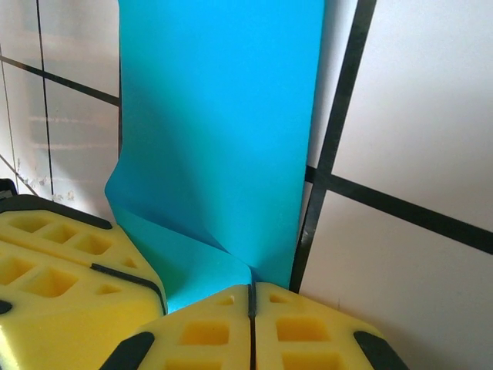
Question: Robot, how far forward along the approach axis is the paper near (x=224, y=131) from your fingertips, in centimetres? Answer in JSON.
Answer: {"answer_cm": 2.3}

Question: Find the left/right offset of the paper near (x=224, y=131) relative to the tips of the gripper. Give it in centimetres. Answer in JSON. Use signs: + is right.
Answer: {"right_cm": -0.9}

